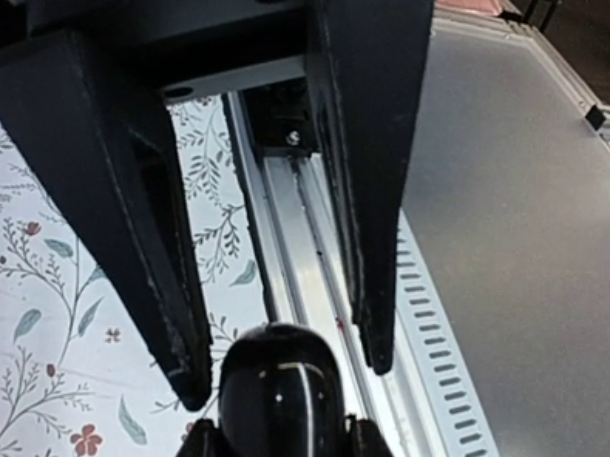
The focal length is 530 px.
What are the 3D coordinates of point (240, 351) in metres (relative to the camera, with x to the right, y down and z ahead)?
(-0.011, 0.021, 0.089)

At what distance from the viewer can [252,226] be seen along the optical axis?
393 mm

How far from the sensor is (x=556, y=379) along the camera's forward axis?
37.4 cm

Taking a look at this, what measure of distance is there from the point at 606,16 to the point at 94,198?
15.304ft

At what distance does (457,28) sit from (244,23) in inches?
26.95

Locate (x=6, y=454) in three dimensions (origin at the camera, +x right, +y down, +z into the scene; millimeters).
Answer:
(-161, 129, 242)

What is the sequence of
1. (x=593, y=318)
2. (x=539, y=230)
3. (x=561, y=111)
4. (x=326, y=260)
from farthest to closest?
(x=561, y=111)
(x=539, y=230)
(x=593, y=318)
(x=326, y=260)

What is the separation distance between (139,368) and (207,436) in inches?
9.25

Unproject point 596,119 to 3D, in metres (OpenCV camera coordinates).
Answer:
(0.405, -0.141, 0.642)

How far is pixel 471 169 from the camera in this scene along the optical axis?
0.506m

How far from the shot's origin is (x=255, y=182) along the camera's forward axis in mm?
416

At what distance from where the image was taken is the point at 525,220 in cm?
48.1

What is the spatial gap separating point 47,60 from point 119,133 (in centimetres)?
1.9

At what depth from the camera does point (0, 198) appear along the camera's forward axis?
0.338 m

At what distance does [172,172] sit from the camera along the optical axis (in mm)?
126

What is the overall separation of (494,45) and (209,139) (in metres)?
0.498

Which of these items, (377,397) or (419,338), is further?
(419,338)

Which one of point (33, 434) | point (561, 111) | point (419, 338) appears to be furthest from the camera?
point (561, 111)

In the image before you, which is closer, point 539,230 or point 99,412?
point 99,412

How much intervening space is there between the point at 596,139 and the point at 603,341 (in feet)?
1.107

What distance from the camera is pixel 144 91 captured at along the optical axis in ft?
0.377

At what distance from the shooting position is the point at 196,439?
8.3 cm

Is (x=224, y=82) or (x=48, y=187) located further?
(x=224, y=82)
